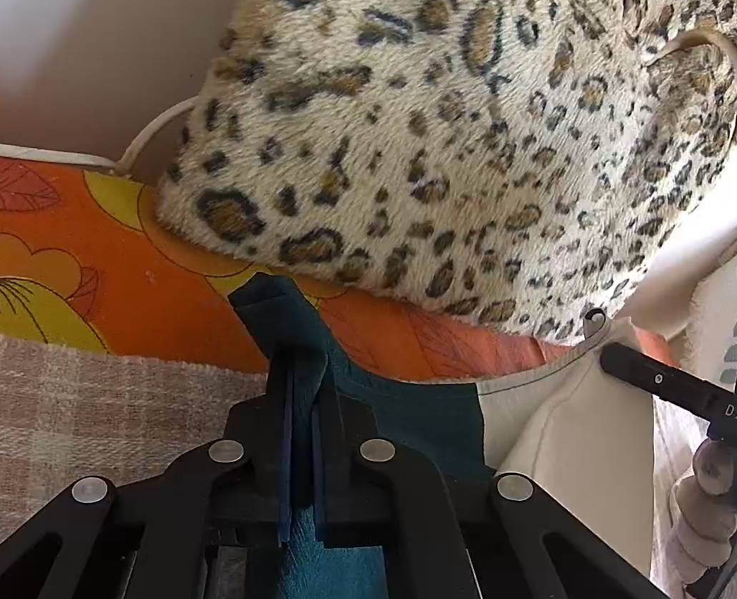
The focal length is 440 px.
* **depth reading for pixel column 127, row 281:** 14.3 cm.
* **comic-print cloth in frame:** NO.
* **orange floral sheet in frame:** YES.
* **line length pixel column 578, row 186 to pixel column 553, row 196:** 2.1 cm.
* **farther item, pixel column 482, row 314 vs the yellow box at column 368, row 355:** No yellow box in this image.
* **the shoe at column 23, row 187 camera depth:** No shoe in view.
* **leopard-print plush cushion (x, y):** column 452, row 59
